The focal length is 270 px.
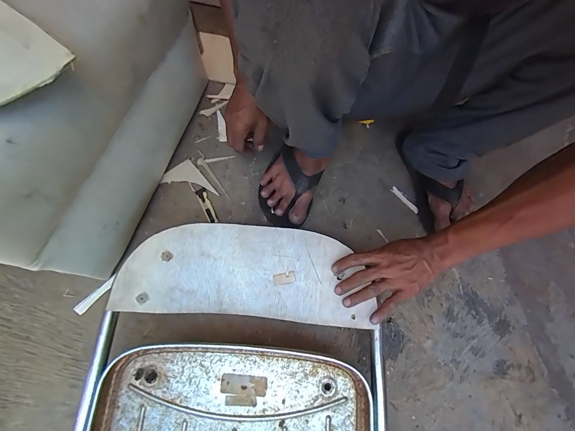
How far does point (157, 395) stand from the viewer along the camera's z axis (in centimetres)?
38.0

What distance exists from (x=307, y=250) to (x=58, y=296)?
1.507 feet

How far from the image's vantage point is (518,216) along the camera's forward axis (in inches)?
12.34

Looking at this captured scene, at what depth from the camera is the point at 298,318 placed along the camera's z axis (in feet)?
1.51

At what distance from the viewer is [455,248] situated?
38.1cm

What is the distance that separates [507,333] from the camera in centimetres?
49.2

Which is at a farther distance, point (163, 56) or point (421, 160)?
point (421, 160)

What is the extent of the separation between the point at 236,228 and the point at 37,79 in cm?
31.7

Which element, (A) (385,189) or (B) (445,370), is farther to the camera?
(A) (385,189)

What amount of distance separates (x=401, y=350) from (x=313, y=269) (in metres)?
0.22

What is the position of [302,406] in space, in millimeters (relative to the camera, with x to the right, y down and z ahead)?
(21, 275, 384)

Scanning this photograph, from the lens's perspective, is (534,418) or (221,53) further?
(221,53)

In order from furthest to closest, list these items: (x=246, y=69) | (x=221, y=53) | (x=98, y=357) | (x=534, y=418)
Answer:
(x=221, y=53), (x=534, y=418), (x=98, y=357), (x=246, y=69)

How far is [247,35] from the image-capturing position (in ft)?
0.66

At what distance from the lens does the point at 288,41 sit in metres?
0.18

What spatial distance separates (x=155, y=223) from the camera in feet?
1.78

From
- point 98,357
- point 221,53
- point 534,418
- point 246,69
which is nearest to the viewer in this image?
point 246,69

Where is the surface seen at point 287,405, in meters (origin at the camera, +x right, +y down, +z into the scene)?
(0.000, 0.272, 0.384)

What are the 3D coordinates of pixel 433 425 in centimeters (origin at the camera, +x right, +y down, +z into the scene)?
(23.9, 34.4, 43.9)

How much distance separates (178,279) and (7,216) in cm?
23.3

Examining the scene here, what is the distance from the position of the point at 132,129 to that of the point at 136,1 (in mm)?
178

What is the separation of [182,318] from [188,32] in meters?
0.55

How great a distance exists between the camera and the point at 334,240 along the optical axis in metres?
0.47
